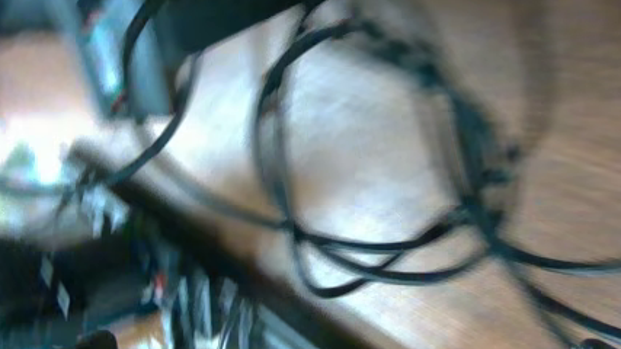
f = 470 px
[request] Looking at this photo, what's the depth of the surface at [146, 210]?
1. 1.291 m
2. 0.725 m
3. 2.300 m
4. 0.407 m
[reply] 4.
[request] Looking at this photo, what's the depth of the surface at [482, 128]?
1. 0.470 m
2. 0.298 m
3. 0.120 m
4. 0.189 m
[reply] 4.
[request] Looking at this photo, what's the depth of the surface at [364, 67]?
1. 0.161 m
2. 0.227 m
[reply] 2.
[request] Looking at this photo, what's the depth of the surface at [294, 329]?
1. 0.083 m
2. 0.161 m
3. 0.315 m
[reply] 3.
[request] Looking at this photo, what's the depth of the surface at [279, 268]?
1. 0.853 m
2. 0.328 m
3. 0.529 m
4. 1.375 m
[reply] 2.
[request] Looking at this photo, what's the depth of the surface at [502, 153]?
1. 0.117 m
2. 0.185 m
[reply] 2.
